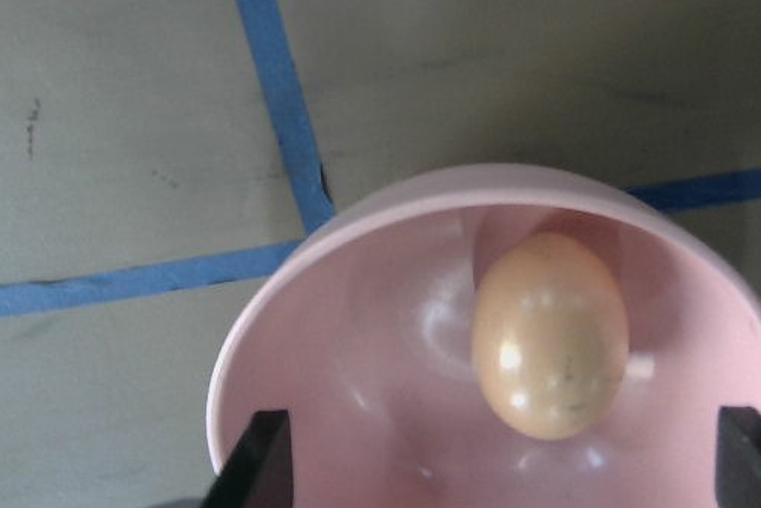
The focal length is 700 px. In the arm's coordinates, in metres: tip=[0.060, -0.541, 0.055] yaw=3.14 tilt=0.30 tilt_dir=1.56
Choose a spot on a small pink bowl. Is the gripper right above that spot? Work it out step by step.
Small pink bowl: at (353, 339)
Spot straight below the gripper: (492, 356)
Gap right in the picture ≈ -0.038 m
Gap up in the picture ≈ -0.005 m, ignoring height (the point only appears above the landing spot because of the viewpoint)
Picture right, in the arm's axes = (cos(yaw), sin(yaw)) = (cos(3.14), sin(3.14)) = (-1.000, 0.002)
Picture up, in the arm's axes = (-sin(yaw), cos(yaw)) = (-0.002, -1.000)
Move = gap right × picture right + gap up × picture up = -0.038 × (-1.000, 0.002) + (-0.005) × (-0.002, -1.000) = (0.038, 0.005) m
Target = tip + move = (0.060, -0.541) + (0.038, 0.005) = (0.098, -0.536) m
Length of the move = √(0.038² + 0.005²) = 0.038 m
Lined up (within 0.02 m)? 0.038 ≥ 0.02, so no
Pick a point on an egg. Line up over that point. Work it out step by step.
Egg: at (550, 324)
Spot straight below the gripper: (492, 356)
Gap right in the picture ≈ 0.015 m
Gap up in the picture ≈ 0.010 m
Picture right, in the arm's axes = (cos(yaw), sin(yaw)) = (cos(3.14), sin(3.14)) = (-1.000, 0.002)
Picture up, in the arm's axes = (-sin(yaw), cos(yaw)) = (-0.002, -1.000)
Move = gap right × picture right + gap up × picture up = 0.015 × (-1.000, 0.002) + 0.010 × (-0.002, -1.000) = (-0.015, -0.010) m
Target = tip + move = (0.060, -0.541) + (-0.015, -0.010) = (0.045, -0.551) m
Length of the move = √((-0.015)² + (-0.010)²) = 0.018 m
Lined up to begin with (within 0.02 m)? 0.018 < 0.02, so yes
